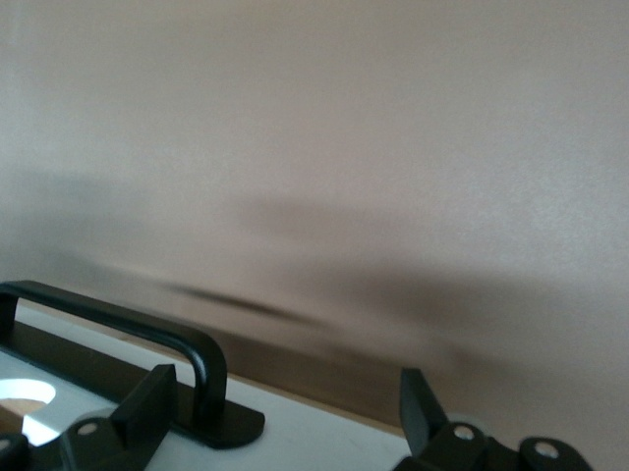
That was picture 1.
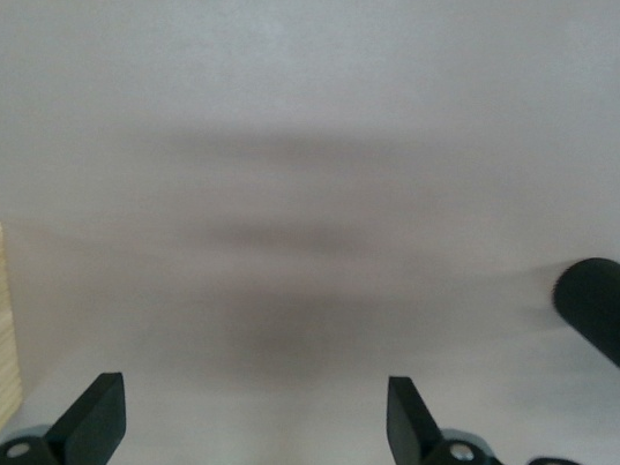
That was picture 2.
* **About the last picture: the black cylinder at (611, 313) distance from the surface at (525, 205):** 14.1cm
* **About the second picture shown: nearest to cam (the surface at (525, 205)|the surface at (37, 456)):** The surface at (37, 456)
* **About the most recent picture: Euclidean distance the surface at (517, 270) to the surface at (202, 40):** 45.3cm
